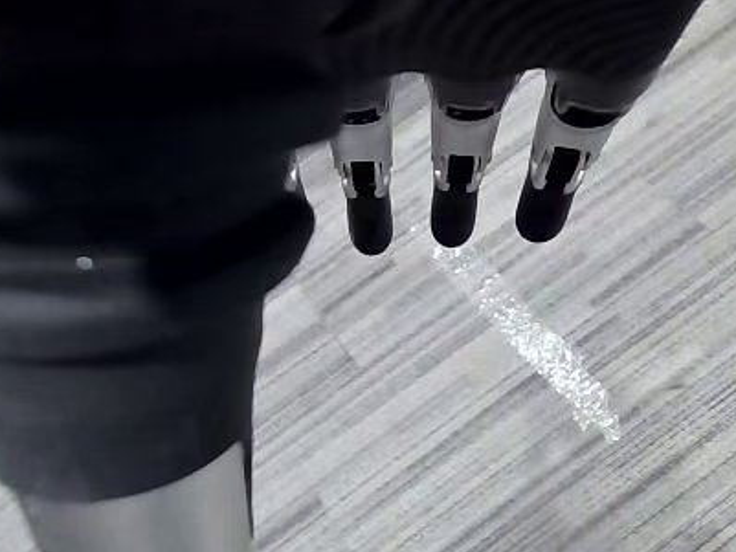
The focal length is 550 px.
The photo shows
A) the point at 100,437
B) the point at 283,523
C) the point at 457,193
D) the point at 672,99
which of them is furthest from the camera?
the point at 672,99

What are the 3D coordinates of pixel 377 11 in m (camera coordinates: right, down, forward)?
(0.001, -0.028, 0.062)

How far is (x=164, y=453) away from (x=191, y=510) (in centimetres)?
1.2

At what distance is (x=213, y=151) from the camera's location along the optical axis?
0.06m

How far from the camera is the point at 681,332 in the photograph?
1.999ft

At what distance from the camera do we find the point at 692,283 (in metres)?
0.63

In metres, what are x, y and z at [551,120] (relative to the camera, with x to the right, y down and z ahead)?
(0.040, -0.034, 0.121)

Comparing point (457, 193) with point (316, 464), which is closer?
point (457, 193)

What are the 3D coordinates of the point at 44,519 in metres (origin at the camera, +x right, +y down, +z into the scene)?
(-0.041, 0.031, 0.071)

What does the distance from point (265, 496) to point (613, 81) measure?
0.72 meters

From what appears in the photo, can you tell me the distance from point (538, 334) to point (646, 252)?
171mm

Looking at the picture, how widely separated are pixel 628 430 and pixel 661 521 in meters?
0.10

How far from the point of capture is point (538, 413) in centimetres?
62.7

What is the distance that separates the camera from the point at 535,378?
65.1 centimetres

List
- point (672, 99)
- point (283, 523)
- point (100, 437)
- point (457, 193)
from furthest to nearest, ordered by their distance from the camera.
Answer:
point (672, 99)
point (283, 523)
point (457, 193)
point (100, 437)

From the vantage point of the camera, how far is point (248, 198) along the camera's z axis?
0.06 meters

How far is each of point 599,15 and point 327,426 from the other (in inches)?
27.66

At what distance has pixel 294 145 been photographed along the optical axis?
6.4 centimetres

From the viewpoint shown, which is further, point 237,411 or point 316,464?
point 316,464

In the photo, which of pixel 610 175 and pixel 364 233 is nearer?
pixel 364 233

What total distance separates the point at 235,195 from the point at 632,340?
66.0 cm

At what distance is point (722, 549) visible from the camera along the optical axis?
0.49 m

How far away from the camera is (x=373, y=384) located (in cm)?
73.3
